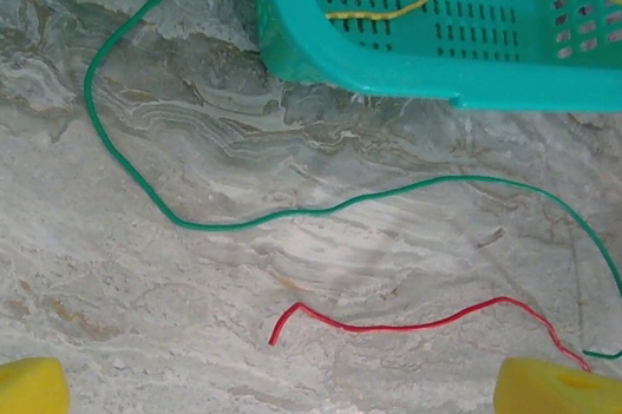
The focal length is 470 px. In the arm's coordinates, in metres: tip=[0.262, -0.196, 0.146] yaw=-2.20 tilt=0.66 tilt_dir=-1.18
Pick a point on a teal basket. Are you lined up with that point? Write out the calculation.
Teal basket: at (525, 38)
Going straight down, the gripper lands at: (174, 314)
Offset right in the image ≈ 0.222 m
Offset up in the image ≈ 0.168 m
Image right, in the arm's axes = (cos(yaw), sin(yaw)) = (cos(-2.20), sin(-2.20)) = (-0.589, -0.808)
Image up, in the arm's axes = (-sin(yaw), cos(yaw)) = (0.808, -0.589)
Move = offset right * image right + offset up * image up = 0.222 * (-0.589, -0.808) + 0.168 * (0.808, -0.589) = (0.005, -0.278) m
Target = tip + move = (0.262, -0.196) + (0.005, -0.278) = (0.267, -0.474) m
Distance to move = sqrt(0.005^2 + (-0.278)^2) = 0.278 m
Lined up (within 0.02 m)? 0.278 >= 0.02, so no
